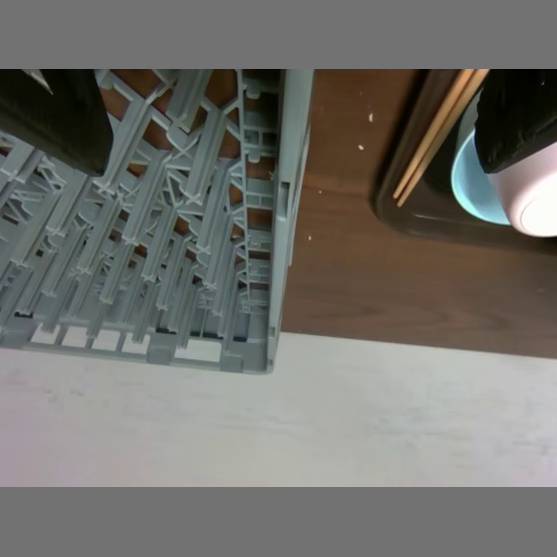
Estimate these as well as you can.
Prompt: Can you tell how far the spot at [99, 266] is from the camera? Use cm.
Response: 45.8

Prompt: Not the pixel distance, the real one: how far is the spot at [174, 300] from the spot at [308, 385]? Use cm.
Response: 24.0

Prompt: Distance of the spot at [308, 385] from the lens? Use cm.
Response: 57.2

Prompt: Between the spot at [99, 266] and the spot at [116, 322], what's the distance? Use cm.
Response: 6.9

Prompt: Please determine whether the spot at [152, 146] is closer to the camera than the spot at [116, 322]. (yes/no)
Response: Yes

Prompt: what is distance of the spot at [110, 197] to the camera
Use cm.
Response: 35.7

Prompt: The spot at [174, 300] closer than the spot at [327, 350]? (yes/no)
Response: Yes

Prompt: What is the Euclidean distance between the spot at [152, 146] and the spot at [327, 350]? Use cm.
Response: 41.0

